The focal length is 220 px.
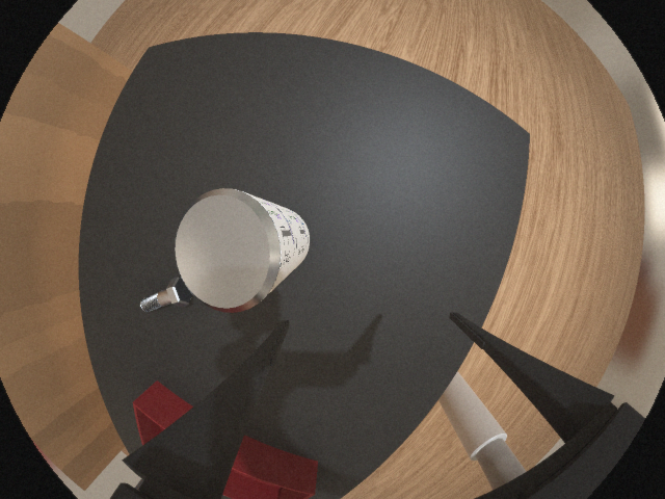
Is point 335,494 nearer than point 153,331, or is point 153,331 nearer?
point 153,331

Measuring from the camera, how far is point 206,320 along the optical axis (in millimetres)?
234

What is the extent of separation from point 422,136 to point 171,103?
33.8 cm

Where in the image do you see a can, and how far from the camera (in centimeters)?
(237,248), 10.0 centimeters

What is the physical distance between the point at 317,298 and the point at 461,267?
165 mm

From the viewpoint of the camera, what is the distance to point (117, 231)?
0.744ft

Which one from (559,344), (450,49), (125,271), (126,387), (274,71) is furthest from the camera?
(559,344)

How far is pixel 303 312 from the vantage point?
0.751 feet

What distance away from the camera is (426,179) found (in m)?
0.21

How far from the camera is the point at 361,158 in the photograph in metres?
0.21

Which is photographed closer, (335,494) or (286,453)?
(286,453)

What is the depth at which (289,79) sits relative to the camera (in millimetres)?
204

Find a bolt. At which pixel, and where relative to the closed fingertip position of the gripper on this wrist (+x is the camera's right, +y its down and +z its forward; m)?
(164, 297), offset (-0.225, 0.013, 0.078)

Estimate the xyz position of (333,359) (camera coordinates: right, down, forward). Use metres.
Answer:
(0.001, 0.126, 0.234)

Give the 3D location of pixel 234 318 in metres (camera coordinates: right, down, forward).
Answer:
(-0.114, 0.080, 0.232)

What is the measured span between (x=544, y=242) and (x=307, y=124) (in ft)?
4.70

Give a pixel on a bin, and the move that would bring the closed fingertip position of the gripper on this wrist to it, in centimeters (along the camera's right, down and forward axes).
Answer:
(247, 458), offset (-15.4, 27.3, 8.2)

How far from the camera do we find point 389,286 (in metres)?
0.22

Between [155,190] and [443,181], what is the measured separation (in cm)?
35.4

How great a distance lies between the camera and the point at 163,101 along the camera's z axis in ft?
0.68
